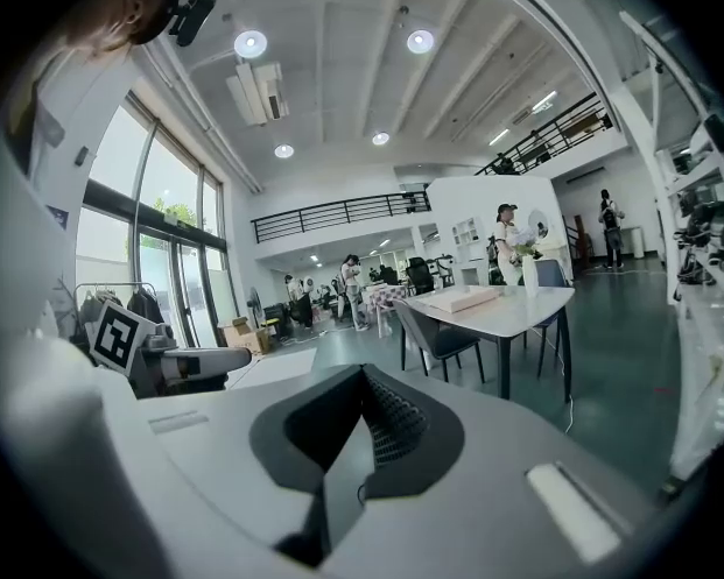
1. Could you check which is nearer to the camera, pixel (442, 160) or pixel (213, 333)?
Pixel (213, 333).
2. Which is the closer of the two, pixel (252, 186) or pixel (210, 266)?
Pixel (210, 266).
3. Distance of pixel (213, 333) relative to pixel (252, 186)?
460 centimetres.
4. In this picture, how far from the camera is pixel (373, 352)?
235 centimetres.
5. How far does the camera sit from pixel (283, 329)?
430 centimetres.
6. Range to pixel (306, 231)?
525 centimetres.
